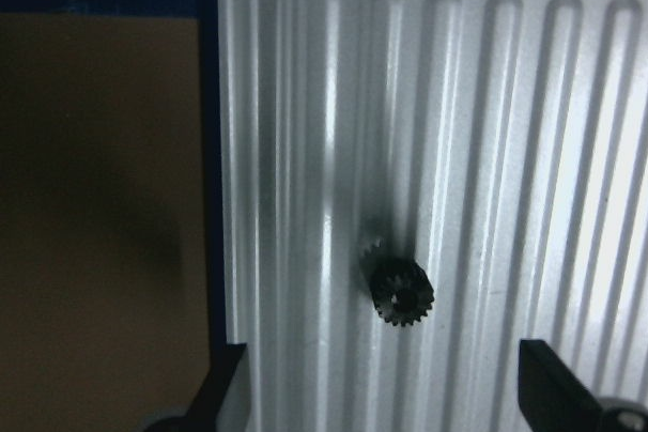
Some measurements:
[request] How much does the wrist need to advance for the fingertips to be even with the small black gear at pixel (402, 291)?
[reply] 1.7 centimeters more.
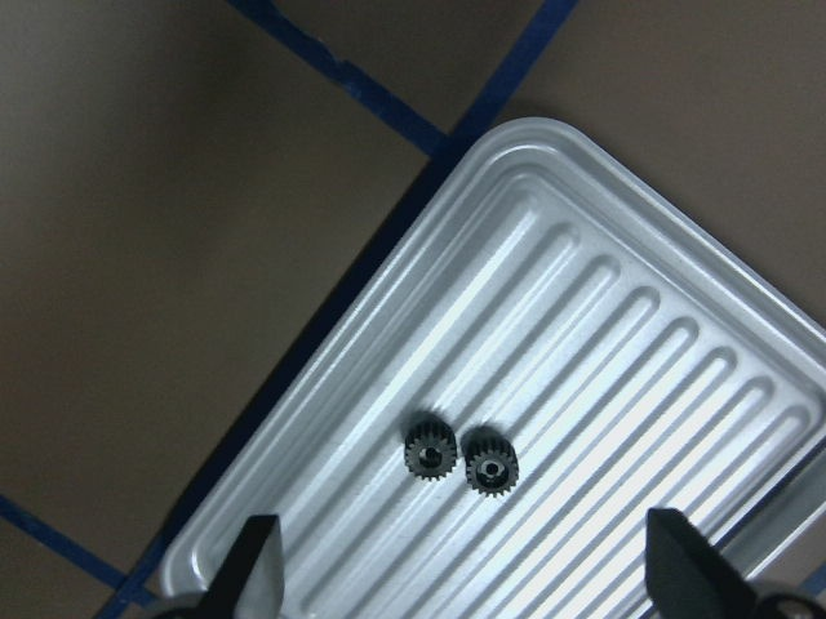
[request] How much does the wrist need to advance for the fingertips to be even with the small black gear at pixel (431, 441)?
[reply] 7.7 centimeters more.
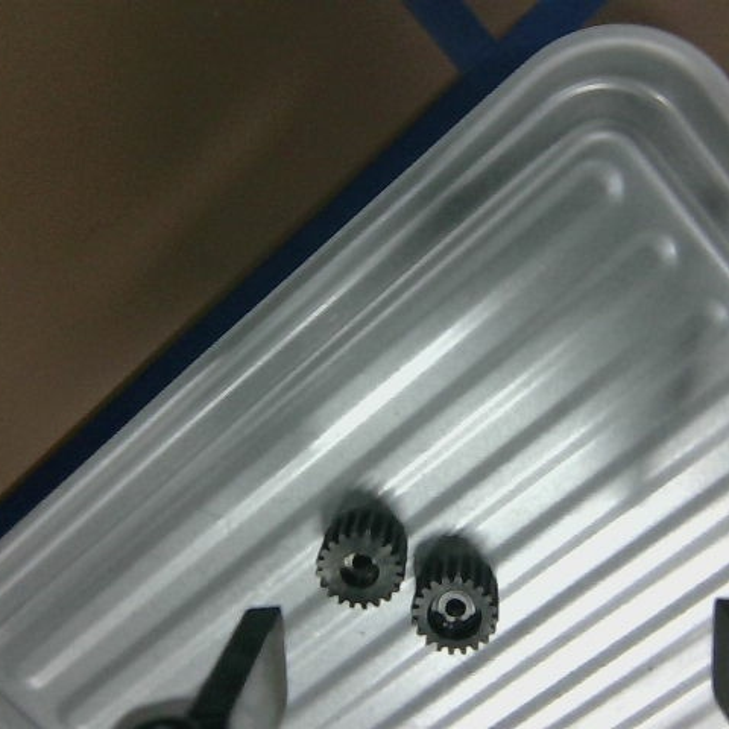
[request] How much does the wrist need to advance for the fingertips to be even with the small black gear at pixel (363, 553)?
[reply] 1.0 centimeters more.
